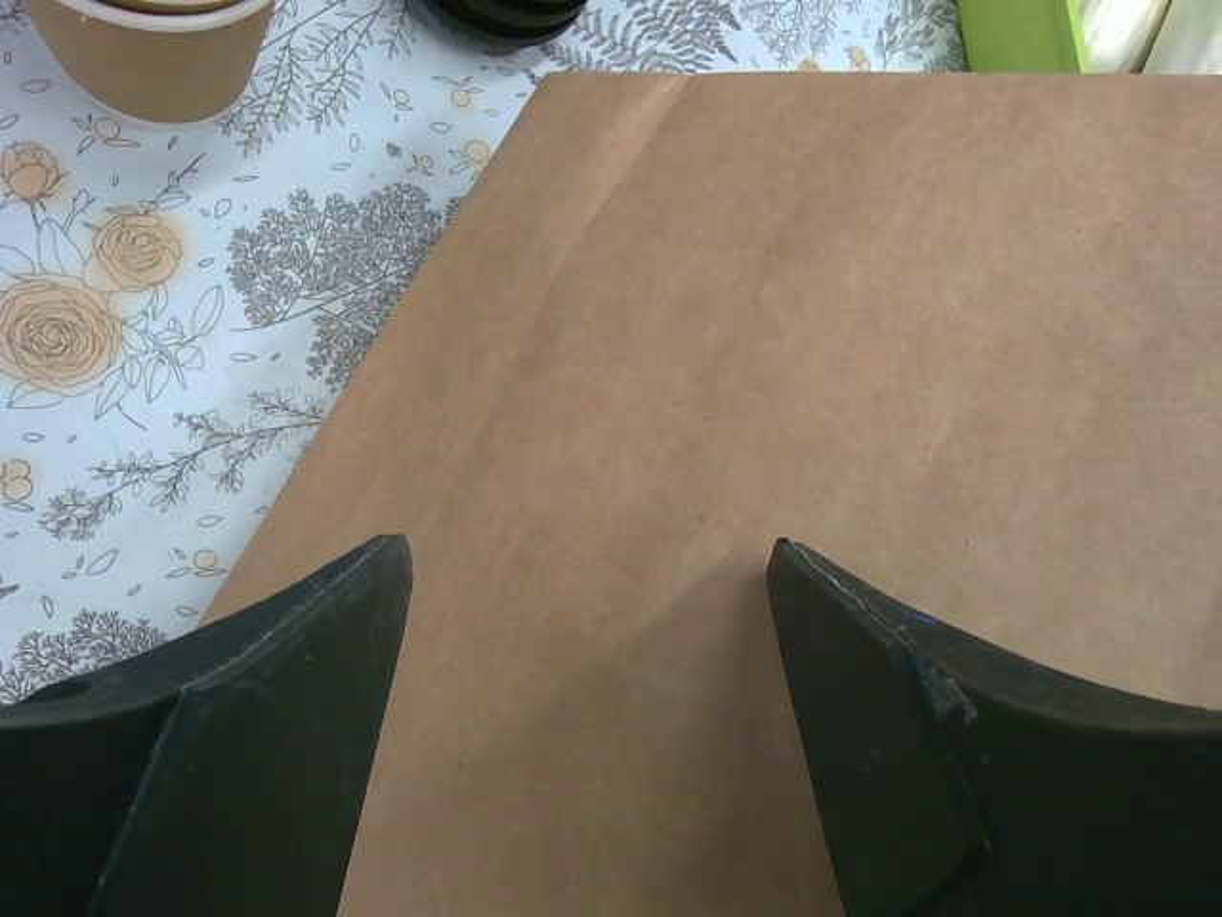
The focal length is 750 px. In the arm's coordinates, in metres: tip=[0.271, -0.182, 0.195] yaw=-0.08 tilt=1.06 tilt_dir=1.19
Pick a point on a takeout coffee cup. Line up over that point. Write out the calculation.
Takeout coffee cup: at (172, 62)
Spot straight below the gripper: (534, 554)
Gap right in the image: about -0.085 m
Gap up in the image: about 0.145 m
Image right, in the arm's axes = (cos(yaw), sin(yaw)) = (cos(-0.08), sin(-0.08)) = (0.997, -0.080)
Image up, in the arm's axes = (-sin(yaw), cos(yaw)) = (0.080, 0.997)
Move = gap right * image right + gap up * image up = -0.085 * (0.997, -0.080) + 0.145 * (0.080, 0.997) = (-0.073, 0.151) m
New position = tip + move = (0.271, -0.182) + (-0.073, 0.151) = (0.198, -0.031) m
Length of the move = sqrt((-0.073)^2 + 0.151^2) = 0.168 m
Lined up already (within 0.02 m)? 0.168 >= 0.02, so no
